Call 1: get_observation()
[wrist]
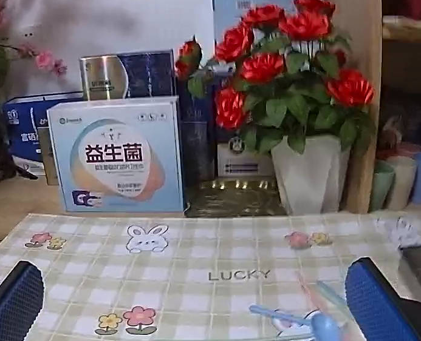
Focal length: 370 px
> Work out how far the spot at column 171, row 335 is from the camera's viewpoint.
42.2 cm
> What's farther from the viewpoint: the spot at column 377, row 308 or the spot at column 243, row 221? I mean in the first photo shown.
the spot at column 243, row 221
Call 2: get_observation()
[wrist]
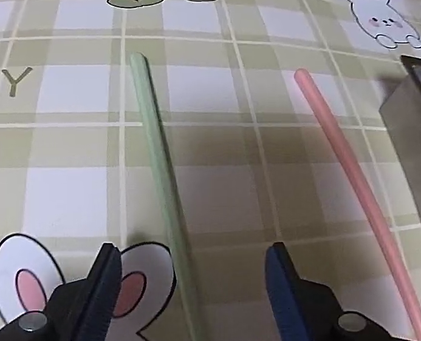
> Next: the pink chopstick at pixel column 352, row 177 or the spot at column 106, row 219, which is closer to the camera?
the spot at column 106, row 219
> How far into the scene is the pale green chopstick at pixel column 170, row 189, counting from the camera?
15.8 cm
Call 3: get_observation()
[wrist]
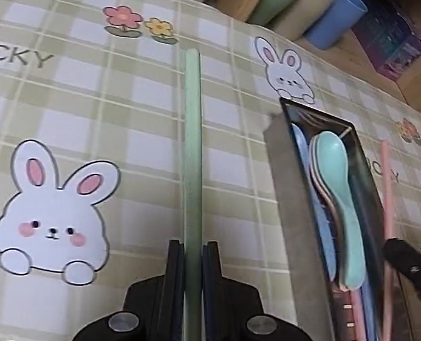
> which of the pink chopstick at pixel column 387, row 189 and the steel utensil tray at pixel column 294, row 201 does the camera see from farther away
the pink chopstick
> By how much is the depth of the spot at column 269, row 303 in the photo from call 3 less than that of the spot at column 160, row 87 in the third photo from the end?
55.2 cm
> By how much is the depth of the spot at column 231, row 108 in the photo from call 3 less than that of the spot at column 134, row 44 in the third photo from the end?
59.4 cm
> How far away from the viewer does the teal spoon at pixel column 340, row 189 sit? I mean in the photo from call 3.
31.5 cm
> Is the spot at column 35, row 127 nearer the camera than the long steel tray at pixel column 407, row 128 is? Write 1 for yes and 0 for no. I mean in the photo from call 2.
1
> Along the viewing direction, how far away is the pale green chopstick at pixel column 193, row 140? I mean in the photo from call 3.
15.5 cm
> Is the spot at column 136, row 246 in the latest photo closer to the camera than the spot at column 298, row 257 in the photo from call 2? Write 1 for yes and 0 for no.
0
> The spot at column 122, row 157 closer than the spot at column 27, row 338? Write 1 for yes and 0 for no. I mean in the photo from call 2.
0
